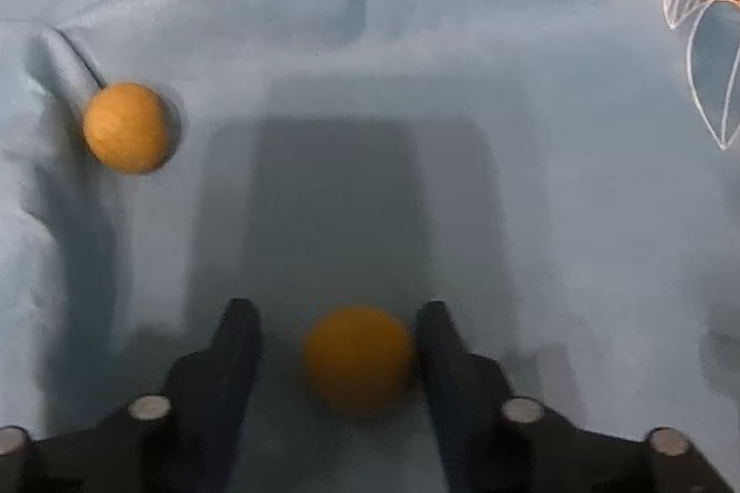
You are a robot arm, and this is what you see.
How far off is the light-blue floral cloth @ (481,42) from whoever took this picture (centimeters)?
Approximately 17.1 cm.
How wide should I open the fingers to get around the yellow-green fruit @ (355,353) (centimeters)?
Somewhere near 2.5 cm.
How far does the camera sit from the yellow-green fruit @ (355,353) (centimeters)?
The depth is 10.3 cm.
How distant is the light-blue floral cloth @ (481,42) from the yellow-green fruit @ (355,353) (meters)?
Looks like 0.122 m.
